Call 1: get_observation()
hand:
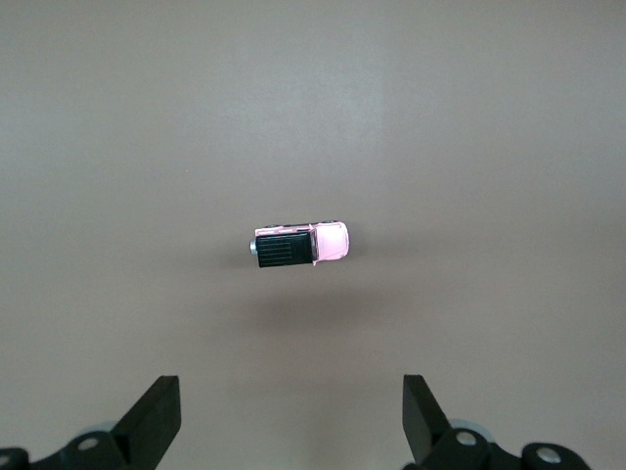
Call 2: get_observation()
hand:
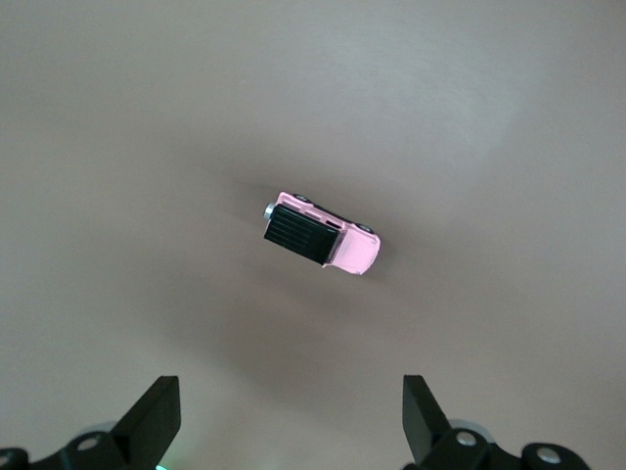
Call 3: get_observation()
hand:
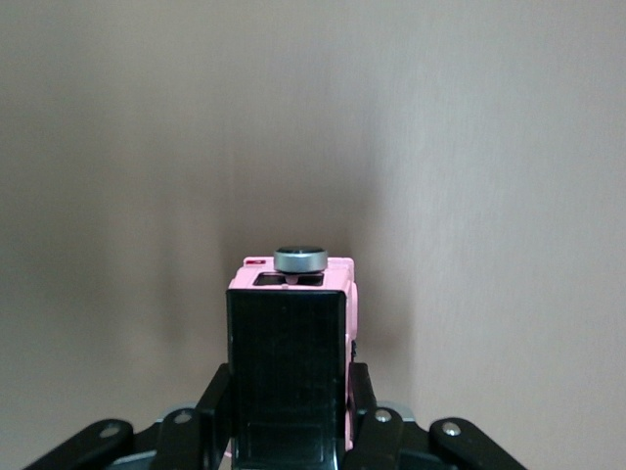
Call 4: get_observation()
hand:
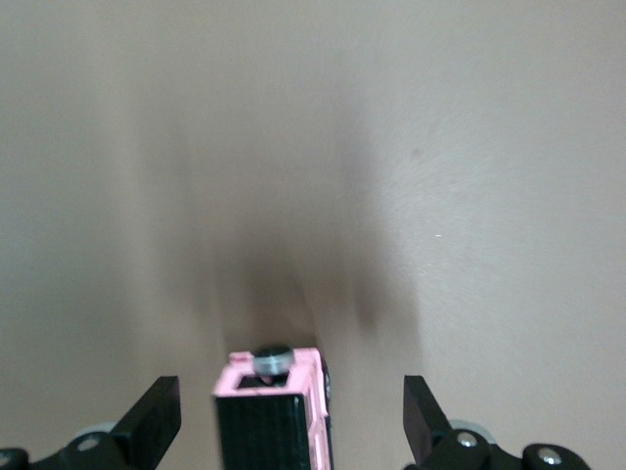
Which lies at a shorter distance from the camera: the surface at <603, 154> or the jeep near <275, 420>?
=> the jeep near <275, 420>
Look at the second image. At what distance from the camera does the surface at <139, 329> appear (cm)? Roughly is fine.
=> 51 cm
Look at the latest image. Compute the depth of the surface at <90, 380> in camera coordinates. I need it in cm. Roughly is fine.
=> 22 cm
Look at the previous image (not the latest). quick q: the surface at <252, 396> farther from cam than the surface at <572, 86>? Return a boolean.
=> false
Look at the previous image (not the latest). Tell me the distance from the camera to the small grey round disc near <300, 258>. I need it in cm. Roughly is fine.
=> 14 cm
